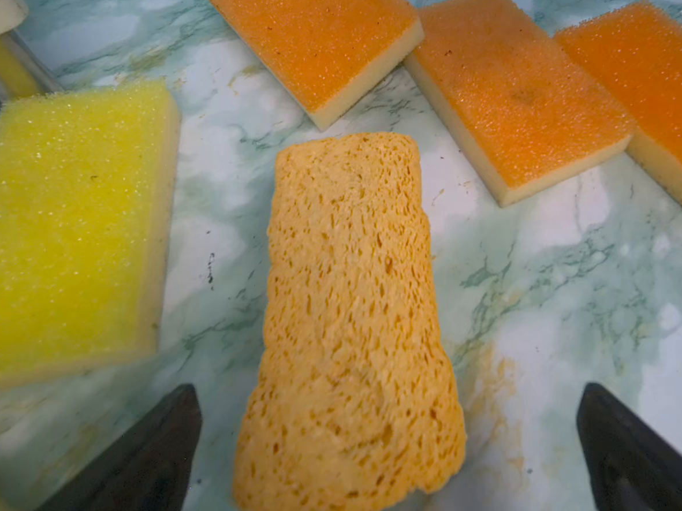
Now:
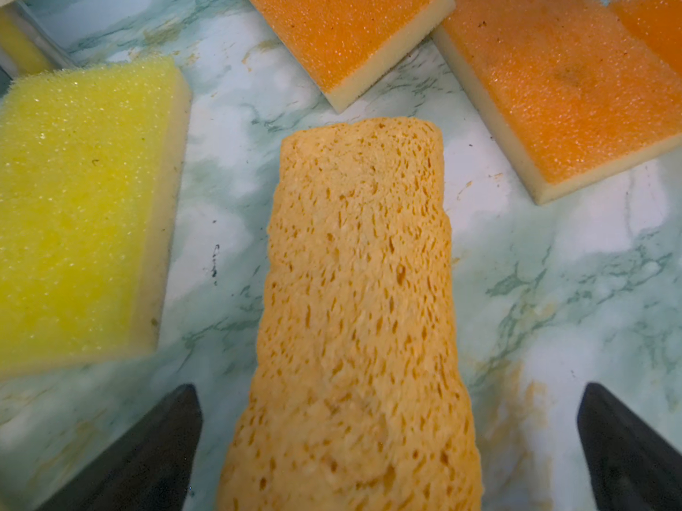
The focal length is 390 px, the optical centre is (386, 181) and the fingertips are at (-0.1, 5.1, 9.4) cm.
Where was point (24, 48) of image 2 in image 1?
[16, 73]
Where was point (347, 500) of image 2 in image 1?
[351, 457]
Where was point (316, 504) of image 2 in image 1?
[324, 461]
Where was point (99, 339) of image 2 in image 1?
[108, 340]
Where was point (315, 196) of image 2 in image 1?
[309, 201]
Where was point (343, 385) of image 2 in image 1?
[342, 361]
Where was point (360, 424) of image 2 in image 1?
[358, 393]
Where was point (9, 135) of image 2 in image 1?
[3, 155]
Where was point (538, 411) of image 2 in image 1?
[509, 383]
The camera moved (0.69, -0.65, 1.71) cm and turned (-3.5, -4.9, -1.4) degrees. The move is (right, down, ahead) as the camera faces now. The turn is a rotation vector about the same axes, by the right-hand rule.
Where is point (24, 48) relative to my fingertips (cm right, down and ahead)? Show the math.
Same point in image 1: (16, 73)
Lens distortion: small
Corrected for the turn = (16, 73) rotated by (3.5, 4.9, 1.4) degrees = (72, 48)
Shift in x = 72 - 24 = 48 px
Pixels from centre = 72 - 386 = -314 px
Depth = (focal length * move right - pixels from centre * move ahead) / shift = (390 * 0.69 - (-314) * 1.71) / 48 = (269.1 - (-536.94)) / 48 = 806.04 / 48 = 16.8 cm
Right of the camera ≈ -15.8 cm
Down from the camera ≈ -5.3 cm
From the fingertips = (right, down, depth) - fingertips = (-15.8, -5.3, 16.8) - (-0.1, 5.1, 9.4) = (-15.7, -10.4, 7.4) cm
If I closed now, would that point be between the fingertips? no
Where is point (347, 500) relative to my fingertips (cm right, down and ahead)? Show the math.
Same point in image 1: (351, 457)
Lens distortion: small
Corrected for the turn = (351, 457) rotated by (3.5, 4.9, 1.4) degrees = (379, 421)
Shift in y = 421 - 500 = -79 px
Pixels from centre = 421 - 181 = 240 px
Depth = (focal length * move down - pixels from centre * move ahead) / shift = (390 * (-0.65) - 240 * 1.71) / (-79) = (-253.5 - 410.4) / (-79) = -663.9 / (-79) = 8.4 cm
Right of the camera ≈ -0.9 cm
Down from the camera ≈ 6.5 cm
From the fingertips = (right, down, depth) - fingertips = (-0.9, 6.5, 8.4) - (-0.1, 5.1, 9.4) = (-0.8, 1.4, -1.0) cm
If I closed now, would that point be between the fingertips? yes
